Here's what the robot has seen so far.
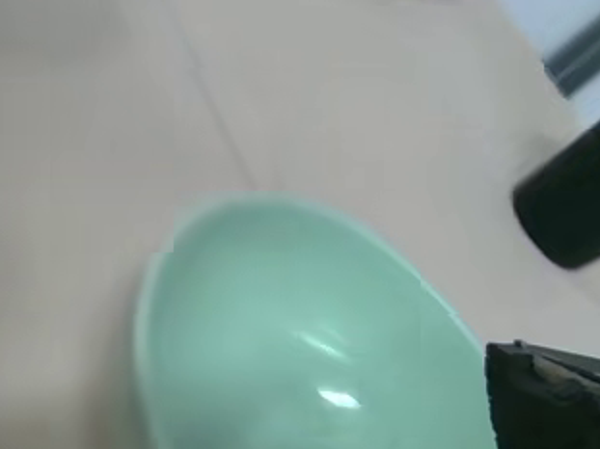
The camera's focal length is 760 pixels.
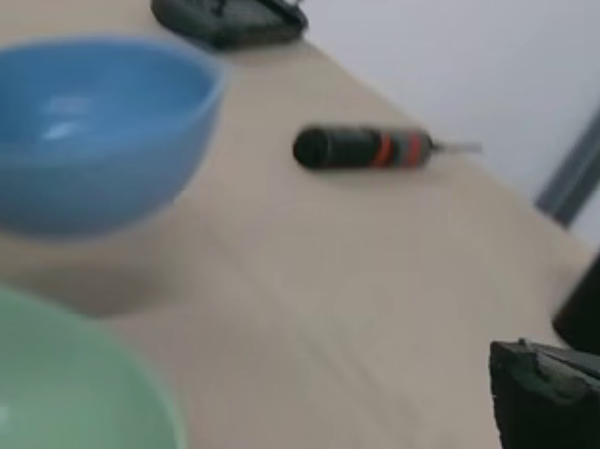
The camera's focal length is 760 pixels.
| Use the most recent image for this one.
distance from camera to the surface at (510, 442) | 0.099 m. |
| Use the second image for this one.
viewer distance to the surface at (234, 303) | 0.413 m. |
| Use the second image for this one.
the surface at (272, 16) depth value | 0.859 m. |
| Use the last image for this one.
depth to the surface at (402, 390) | 0.419 m. |
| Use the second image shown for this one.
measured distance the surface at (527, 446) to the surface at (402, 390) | 0.332 m. |
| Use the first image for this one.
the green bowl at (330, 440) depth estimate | 0.265 m. |
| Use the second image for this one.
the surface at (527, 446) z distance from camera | 0.094 m. |
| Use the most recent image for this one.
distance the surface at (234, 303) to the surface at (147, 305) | 0.056 m. |
